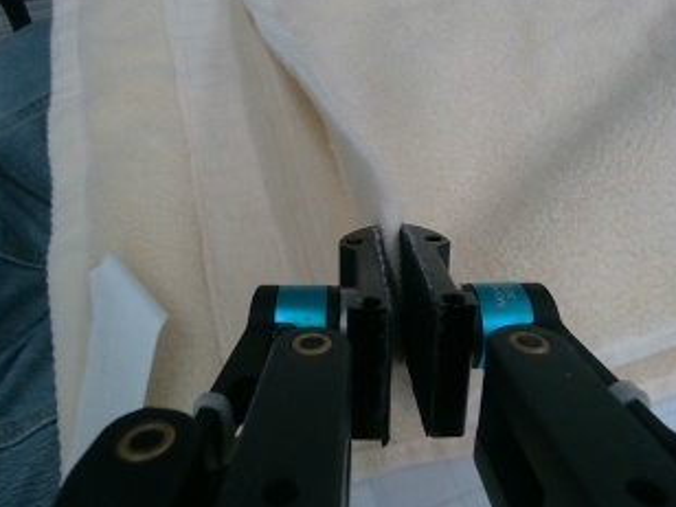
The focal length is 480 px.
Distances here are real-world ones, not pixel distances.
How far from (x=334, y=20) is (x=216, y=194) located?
110 mm

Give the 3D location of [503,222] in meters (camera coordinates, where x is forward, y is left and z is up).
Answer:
(0.177, -0.062, 0.011)

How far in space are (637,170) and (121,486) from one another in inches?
8.18

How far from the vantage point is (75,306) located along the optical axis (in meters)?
0.164

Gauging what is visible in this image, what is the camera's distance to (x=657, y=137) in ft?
0.646

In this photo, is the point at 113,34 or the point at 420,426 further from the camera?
the point at 113,34

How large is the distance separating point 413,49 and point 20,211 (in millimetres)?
233

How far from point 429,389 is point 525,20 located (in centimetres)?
21.0

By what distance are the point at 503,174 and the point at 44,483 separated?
231 mm

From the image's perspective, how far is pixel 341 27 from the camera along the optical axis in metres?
0.228

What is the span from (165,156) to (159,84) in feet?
0.141

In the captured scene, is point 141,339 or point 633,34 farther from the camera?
point 633,34

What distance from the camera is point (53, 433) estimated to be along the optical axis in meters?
0.216

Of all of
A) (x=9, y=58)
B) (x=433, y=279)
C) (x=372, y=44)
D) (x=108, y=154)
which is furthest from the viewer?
(x=9, y=58)

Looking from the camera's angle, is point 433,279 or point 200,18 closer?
point 433,279

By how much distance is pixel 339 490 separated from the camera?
0.049m

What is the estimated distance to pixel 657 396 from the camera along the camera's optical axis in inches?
5.97

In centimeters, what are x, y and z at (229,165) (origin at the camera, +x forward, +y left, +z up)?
(19.1, 4.3, 3.5)

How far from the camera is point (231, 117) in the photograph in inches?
7.99

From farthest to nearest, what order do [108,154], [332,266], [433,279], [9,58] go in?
[9,58], [108,154], [332,266], [433,279]

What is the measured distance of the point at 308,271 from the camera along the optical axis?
16.8 centimetres

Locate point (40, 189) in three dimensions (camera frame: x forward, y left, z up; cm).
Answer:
(29.4, 18.4, 3.9)

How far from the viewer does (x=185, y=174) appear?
18.9 cm
